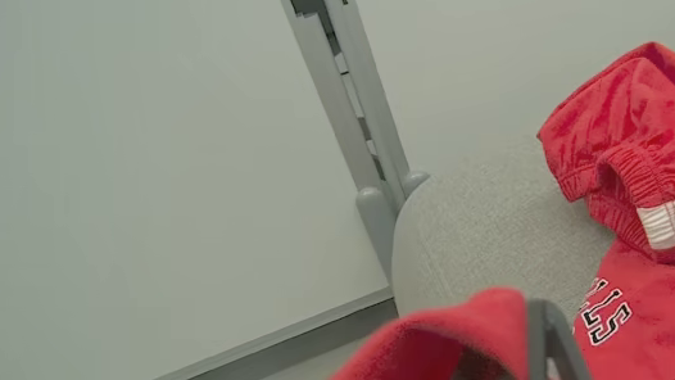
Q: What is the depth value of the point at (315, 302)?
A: 948 mm
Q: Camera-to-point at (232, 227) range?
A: 895 mm
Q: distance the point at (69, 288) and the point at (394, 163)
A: 446 mm
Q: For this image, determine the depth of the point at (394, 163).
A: 885 mm
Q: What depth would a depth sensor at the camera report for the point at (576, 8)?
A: 829 mm
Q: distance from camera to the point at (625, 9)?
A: 837 mm
